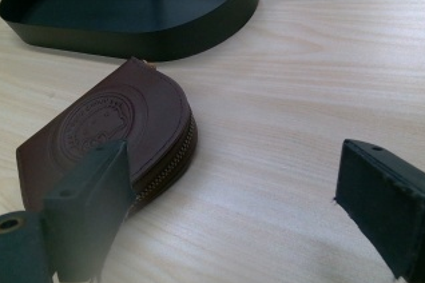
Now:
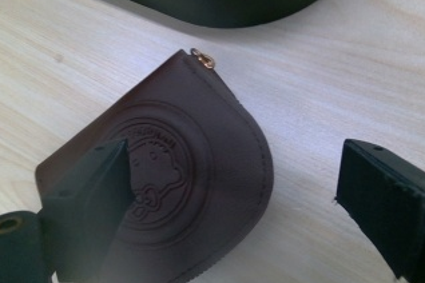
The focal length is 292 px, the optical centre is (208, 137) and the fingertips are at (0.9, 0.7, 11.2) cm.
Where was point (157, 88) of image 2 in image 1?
[114, 78]
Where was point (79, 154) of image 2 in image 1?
[52, 130]
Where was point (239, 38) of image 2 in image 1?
[179, 64]
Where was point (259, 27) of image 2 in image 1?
[192, 57]
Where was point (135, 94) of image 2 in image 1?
[98, 86]
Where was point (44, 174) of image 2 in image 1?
[23, 152]
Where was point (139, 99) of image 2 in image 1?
[101, 86]
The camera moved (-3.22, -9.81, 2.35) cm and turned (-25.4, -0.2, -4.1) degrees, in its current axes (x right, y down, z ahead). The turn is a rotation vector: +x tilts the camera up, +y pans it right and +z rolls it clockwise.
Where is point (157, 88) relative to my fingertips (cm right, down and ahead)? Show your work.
In image 1: (114, 78)
Lens distortion: small
Corrected for the turn = (114, 78) rotated by (25.4, 0.2, 4.1) degrees = (104, -90)
Disparity in y = -90 - 88 = -178 px
Pixels from centre = -90 - 137 = -227 px
Depth = (focal length · move down - pixels from centre · move ahead) / disparity = (292 · (-9.81) - (-227) · 2.35) / (-178) = (-2864.52 - (-533.45)) / (-178) = -2331.07 / (-178) = 13.1 cm
Right of the camera = (x - centre x) · depth / focal length = (157 - 208) · 13.1 / 292 = -2.3 cm
Down from the camera = (y - centre y) · depth / focal length = (88 - 137) · 13.1 / 292 = -2.2 cm
Offset = (right, down, depth) - fingertips = (-2.3, -2.2, 13.1) - (0.9, 0.7, 11.2) = (-3.2, -2.9, 1.9) cm
Would closing now pinch that exact spot? no
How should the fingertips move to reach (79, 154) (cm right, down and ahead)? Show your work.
In image 1: (52, 130)
Lens distortion: small
Corrected for the turn = (52, 130) rotated by (25.4, 0.2, 4.1) degrees = (39, -24)
Disparity in y = -24 - 154 = -178 px
Pixels from centre = -24 - 137 = -161 px
Depth = (focal length · move down - pixels from centre · move ahead) / disparity = (292 · (-9.81) - (-161) · 2.35) / (-178) = (-2864.52 - (-378.35)) / (-178) = -2486.17 / (-178) = 14.0 cm
Right of the camera = (x - centre x) · depth / focal length = (79 - 208) · 14.0 / 292 = -6.2 cm
Down from the camera = (y - centre y) · depth / focal length = (154 - 137) · 14.0 / 292 = 0.8 cm
Offset = (right, down, depth) - fingertips = (-6.2, 0.8, 14.0) - (0.9, 0.7, 11.2) = (-7.1, 0.1, 2.8) cm
Would closing now pinch that exact spot? no
